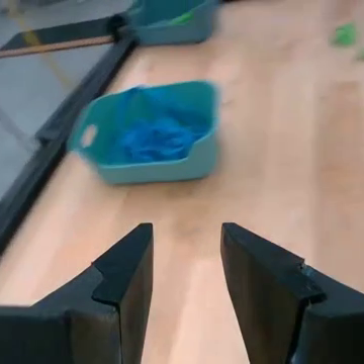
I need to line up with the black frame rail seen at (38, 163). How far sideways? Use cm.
About 16.9 cm left.

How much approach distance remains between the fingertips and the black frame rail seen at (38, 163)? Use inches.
Roughly 12.2 in.

